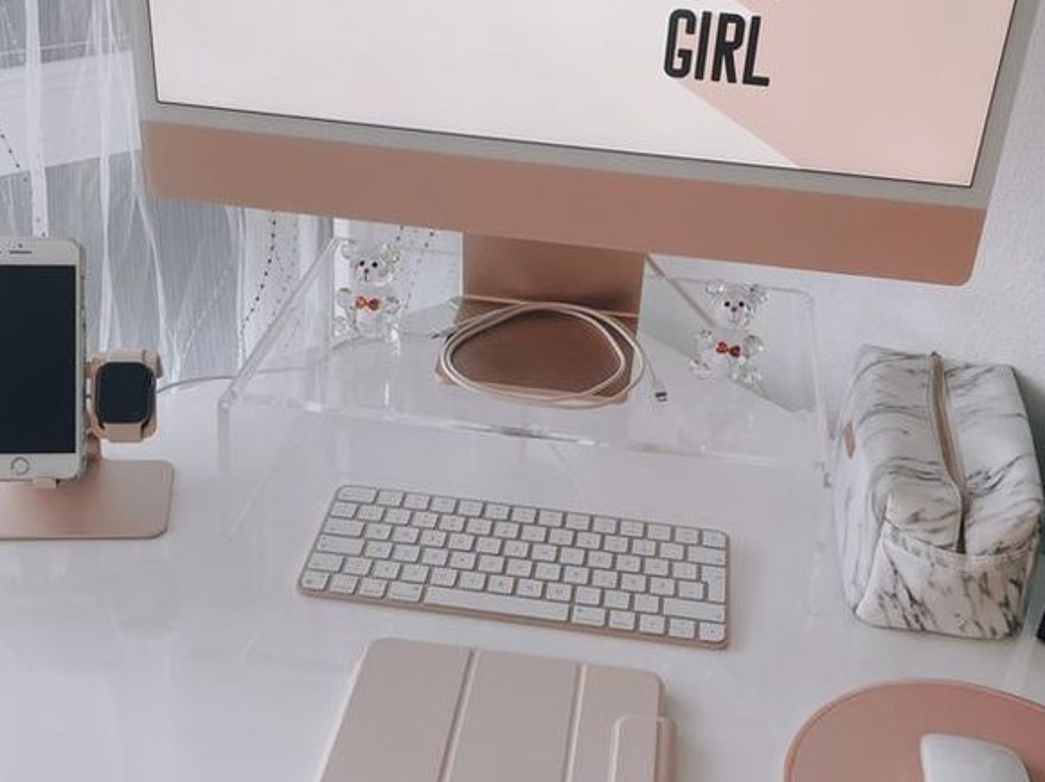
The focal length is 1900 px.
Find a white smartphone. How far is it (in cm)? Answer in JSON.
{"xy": [20, 360], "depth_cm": 119.0}
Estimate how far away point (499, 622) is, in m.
1.149
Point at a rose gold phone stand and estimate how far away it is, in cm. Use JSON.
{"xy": [80, 502], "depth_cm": 122.1}
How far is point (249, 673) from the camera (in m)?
1.104
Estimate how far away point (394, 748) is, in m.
1.042
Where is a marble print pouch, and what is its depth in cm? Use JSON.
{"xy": [936, 495], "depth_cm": 114.8}
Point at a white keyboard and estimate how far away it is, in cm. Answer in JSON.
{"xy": [522, 563], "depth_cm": 118.6}
